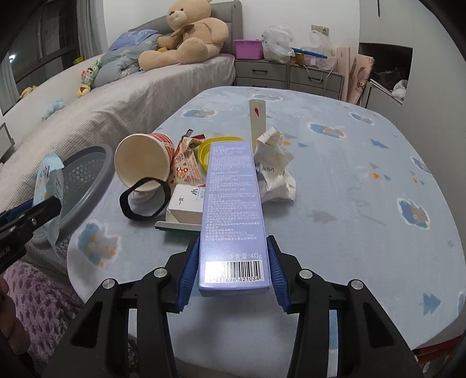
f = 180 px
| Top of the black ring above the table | 0.04 m |
